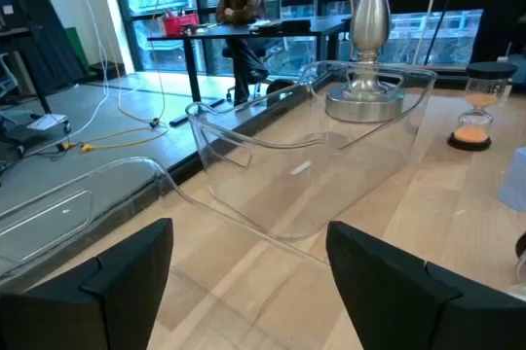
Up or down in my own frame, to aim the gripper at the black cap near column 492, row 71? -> up
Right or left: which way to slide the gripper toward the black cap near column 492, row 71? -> right
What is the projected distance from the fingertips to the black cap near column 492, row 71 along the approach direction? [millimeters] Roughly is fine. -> ~280 millimeters
